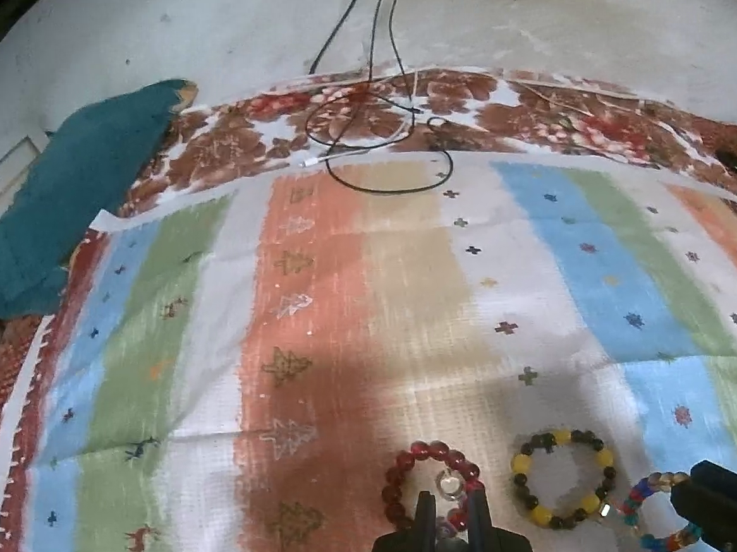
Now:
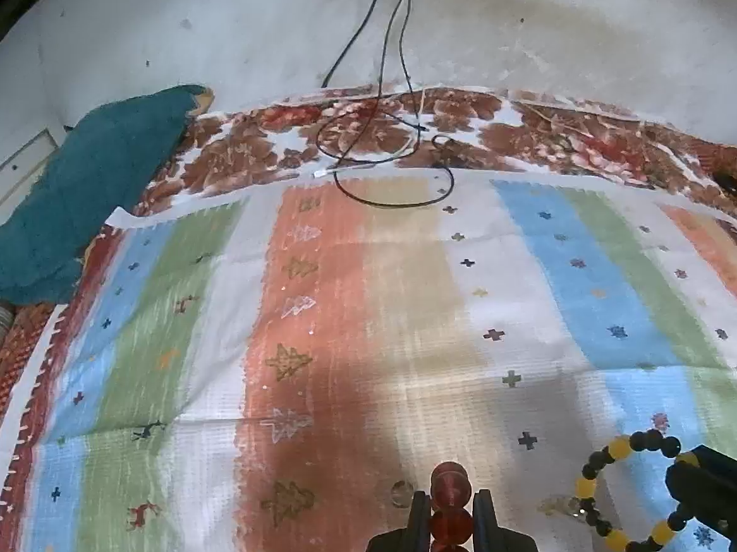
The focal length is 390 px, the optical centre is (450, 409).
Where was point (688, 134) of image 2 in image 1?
[689, 112]
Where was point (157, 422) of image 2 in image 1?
[149, 439]
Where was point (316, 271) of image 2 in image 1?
[312, 265]
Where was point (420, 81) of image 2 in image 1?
[411, 63]
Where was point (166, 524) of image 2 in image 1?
[166, 549]
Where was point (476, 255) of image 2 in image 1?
[481, 242]
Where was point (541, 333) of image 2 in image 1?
[556, 325]
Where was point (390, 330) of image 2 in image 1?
[395, 326]
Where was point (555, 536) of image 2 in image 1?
[580, 546]
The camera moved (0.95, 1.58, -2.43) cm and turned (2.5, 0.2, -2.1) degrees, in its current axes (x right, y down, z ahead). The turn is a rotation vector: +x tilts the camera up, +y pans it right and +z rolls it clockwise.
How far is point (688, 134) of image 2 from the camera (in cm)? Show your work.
In image 1: (689, 112)
Lens distortion: too large to triangulate
Depth: about 76.5 cm
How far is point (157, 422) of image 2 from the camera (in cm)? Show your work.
In image 1: (149, 439)
Lens distortion: too large to triangulate
Depth: about 28.3 cm
